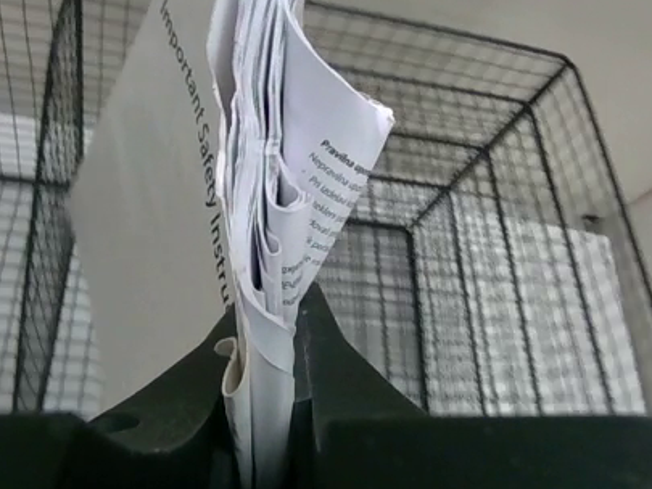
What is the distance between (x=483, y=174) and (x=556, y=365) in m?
0.19

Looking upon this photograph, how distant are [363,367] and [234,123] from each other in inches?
1.57

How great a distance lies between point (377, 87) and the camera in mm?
509

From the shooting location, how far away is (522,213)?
0.66m

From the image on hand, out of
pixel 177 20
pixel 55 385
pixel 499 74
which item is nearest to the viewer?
pixel 177 20

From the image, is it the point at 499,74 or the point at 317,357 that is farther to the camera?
the point at 499,74

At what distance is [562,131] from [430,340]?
22.5 centimetres

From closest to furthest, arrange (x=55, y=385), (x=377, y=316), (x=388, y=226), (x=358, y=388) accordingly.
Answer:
(x=358, y=388) < (x=55, y=385) < (x=377, y=316) < (x=388, y=226)

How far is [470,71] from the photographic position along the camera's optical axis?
0.49 meters

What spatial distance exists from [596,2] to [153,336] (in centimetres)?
40.1

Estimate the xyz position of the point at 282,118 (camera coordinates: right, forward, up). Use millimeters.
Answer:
(-6, 91, 18)

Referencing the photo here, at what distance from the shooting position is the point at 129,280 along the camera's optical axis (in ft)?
0.69

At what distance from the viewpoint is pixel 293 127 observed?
92mm

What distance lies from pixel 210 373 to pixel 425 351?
490 millimetres

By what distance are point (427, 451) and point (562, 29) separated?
19.56 inches

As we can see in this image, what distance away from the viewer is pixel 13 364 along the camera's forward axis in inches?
17.66

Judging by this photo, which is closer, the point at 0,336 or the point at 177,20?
the point at 177,20

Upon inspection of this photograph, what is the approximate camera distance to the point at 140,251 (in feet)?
0.67

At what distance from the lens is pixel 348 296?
563mm

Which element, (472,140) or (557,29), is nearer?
(557,29)

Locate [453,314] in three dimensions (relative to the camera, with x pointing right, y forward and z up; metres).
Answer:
(0.116, 0.588, -0.064)

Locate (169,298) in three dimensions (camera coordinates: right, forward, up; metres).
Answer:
(-0.045, 0.184, -0.016)

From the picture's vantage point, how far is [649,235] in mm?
656
